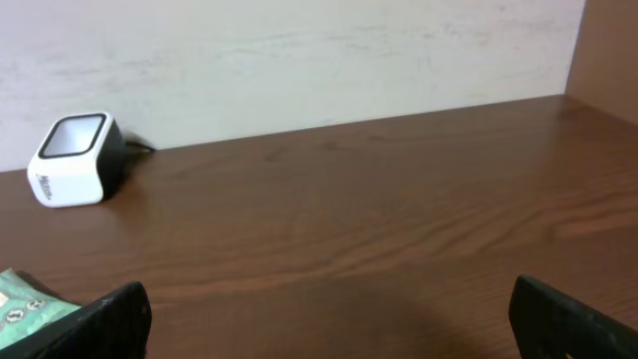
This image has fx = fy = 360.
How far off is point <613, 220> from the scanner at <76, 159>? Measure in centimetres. 60.1 cm
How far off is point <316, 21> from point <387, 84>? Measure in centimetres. 15.3 cm
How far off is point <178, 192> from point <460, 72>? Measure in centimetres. 48.1 cm
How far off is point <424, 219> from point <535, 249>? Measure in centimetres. 10.4 cm
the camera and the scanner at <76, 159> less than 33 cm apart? no
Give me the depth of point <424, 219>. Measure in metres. 0.371 m
